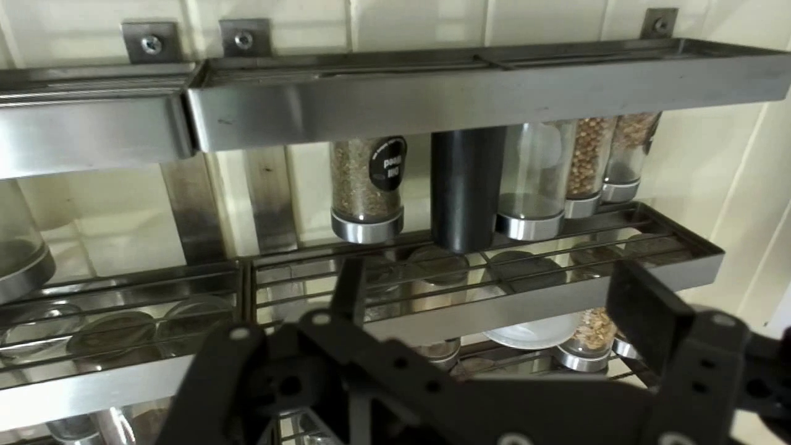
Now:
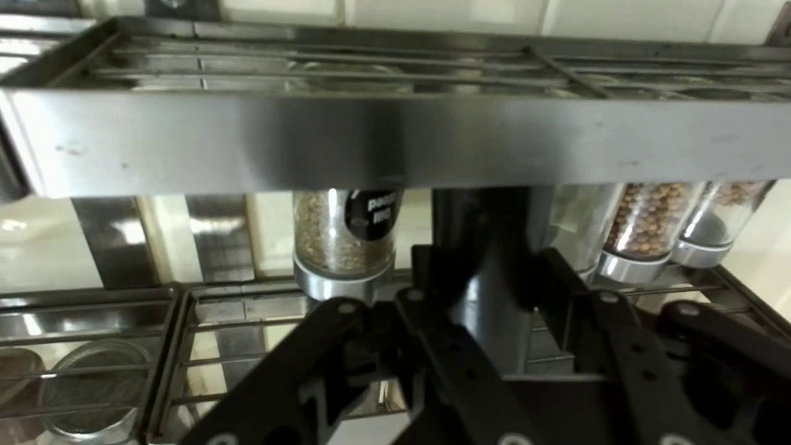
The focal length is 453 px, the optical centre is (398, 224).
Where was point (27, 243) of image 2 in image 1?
[133, 232]
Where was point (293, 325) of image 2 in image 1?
[327, 276]
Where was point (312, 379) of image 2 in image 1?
on the gripper
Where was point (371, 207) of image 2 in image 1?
[385, 166]
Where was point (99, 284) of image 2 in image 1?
[183, 263]
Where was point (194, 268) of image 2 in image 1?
[253, 244]
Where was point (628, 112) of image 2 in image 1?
[534, 76]
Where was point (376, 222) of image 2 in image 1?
[390, 177]
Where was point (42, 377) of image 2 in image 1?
[157, 323]
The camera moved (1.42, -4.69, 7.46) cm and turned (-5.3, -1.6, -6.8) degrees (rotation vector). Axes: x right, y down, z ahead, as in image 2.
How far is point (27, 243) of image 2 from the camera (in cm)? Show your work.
Same point in image 1: (133, 232)
Lens distortion: small
Corrected for the turn = (133, 232) rotated by (5.3, 1.6, 6.8) degrees = (152, 160)
Disparity in x = 152 − 27 = 125 px
Pixels from centre = 152 − 398 = -246 px
Depth = (focal length × move right − pixels from centre × move ahead) ÷ disparity = (453 × 1.42 − (-246) × 7.46) ÷ 125 = (643.26 − (-1835.16)) ÷ 125 = 2478.42 ÷ 125 = 19.8 cm
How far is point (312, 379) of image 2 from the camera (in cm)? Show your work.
Same point in image 1: it moves with the camera, so can't triangulate
Depth by eye ≈ 9.4 cm
